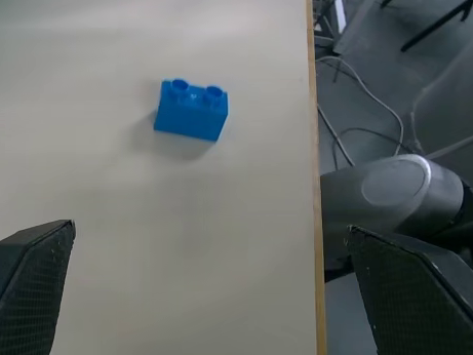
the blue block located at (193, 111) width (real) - 3 centimeters
